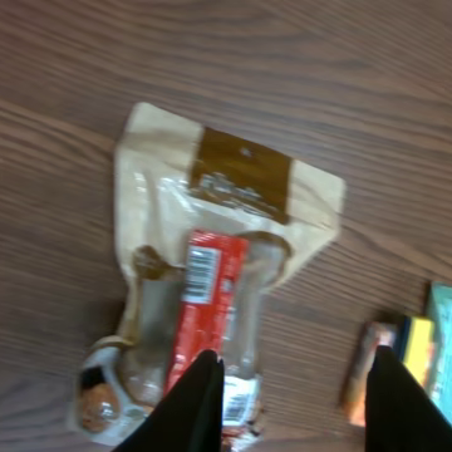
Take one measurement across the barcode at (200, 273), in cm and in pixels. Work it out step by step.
Real size ≈ 3.3 cm
Edge pixels: (197, 303), (204, 247)
Size in the image = √((204 − 197)² + (303 − 247)²) = 56 px
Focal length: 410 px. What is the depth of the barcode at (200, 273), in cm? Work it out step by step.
Distance = focal length × real size / size in the image = 410 × 3.3 / 56 = 24.2 cm
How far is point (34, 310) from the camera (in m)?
0.257
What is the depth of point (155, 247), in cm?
25.6
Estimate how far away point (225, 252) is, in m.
0.242
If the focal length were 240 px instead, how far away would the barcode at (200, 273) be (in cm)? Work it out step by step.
Distance = focal length × real size / size in the image = 240 × 3.3 / 56 = 14.1 cm
